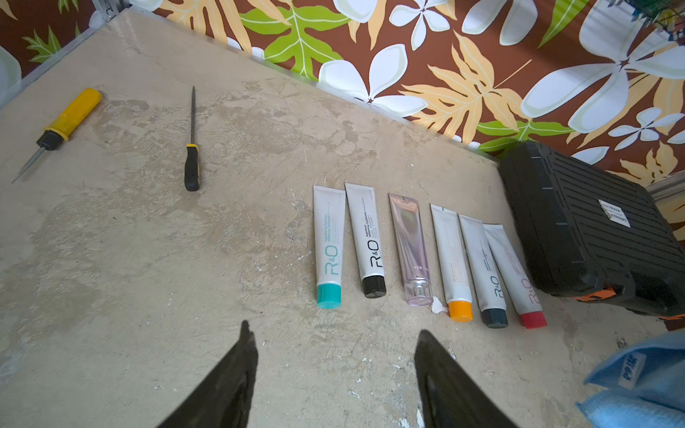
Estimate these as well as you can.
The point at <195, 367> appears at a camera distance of 22.7 centimeters.
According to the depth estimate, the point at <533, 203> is 43.3 centimeters from the camera.
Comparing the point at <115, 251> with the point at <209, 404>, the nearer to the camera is the point at <209, 404>.
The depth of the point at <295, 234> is 31.7 centimeters.
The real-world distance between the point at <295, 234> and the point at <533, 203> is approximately 42.8 centimeters.
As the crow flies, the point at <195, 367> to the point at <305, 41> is 48.2 centimeters.
